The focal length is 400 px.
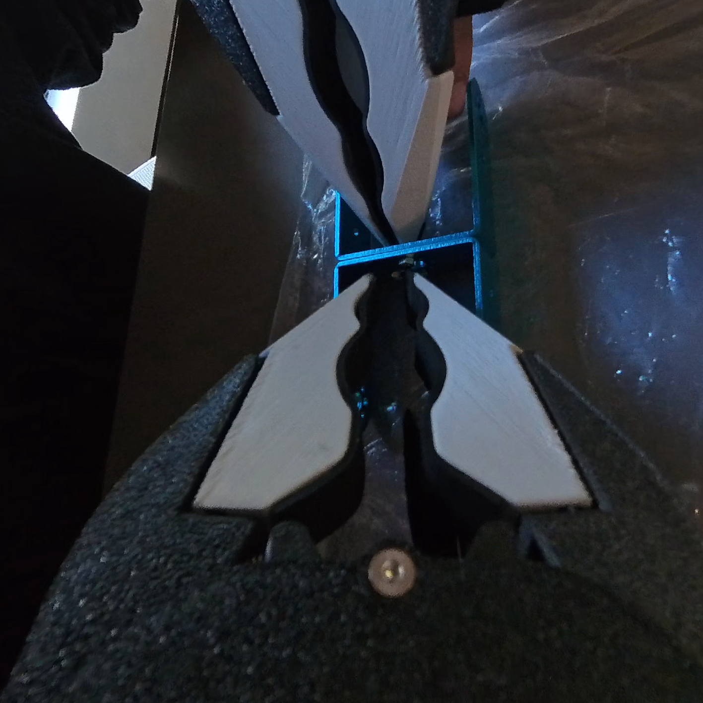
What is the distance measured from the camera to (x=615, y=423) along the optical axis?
11.8cm

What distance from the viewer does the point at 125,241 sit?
29.8 cm

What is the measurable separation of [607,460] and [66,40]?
40.4 cm

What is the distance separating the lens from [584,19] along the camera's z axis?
0.13 m

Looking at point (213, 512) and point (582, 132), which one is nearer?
point (213, 512)

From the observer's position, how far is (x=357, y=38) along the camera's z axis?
10.2 centimetres

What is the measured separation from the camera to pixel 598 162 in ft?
0.41

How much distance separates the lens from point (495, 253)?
0.14m

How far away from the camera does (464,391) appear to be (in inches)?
3.27

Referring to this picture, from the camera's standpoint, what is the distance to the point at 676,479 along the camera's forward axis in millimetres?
108

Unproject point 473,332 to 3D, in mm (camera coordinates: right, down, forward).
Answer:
(32, -5, 99)

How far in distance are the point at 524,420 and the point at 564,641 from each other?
3.7 centimetres

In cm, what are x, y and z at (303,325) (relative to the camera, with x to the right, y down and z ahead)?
(-1.2, -0.7, 10.7)

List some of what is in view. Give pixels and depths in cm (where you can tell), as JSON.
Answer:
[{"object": "blue metal bracket", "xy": [479, 171], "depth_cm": 13.2}, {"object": "clear plastic bag", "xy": [642, 202]}, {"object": "tiny shiny fastener", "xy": [405, 263], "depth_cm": 14.1}]

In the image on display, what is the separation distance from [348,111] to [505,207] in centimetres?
6.7

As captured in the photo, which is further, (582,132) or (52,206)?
(52,206)

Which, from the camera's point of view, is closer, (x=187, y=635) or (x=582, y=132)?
(x=187, y=635)

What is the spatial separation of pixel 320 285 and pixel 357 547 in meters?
0.11
